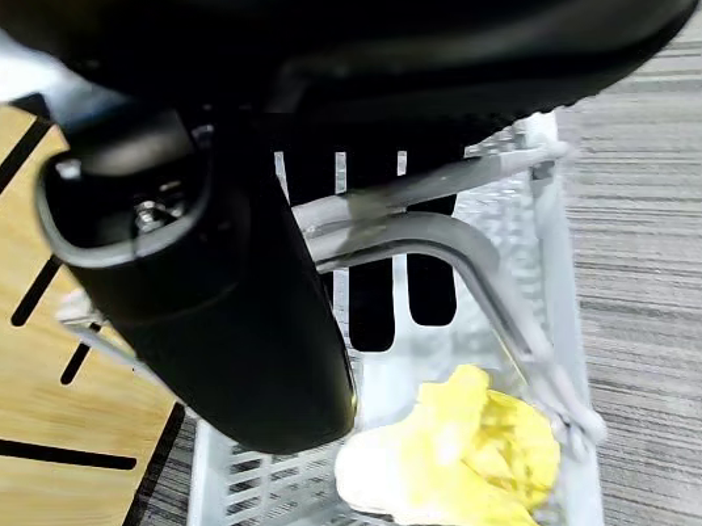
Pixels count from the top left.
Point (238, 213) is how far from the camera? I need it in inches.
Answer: About 2.4 inches.
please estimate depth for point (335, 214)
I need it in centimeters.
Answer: About 9.5 centimeters.
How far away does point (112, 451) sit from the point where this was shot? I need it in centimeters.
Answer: About 54.6 centimeters.
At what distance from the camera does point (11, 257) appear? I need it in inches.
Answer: About 16.7 inches.
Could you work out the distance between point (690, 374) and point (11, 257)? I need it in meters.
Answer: About 0.852 meters.
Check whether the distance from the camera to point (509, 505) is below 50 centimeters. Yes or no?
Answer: Yes.
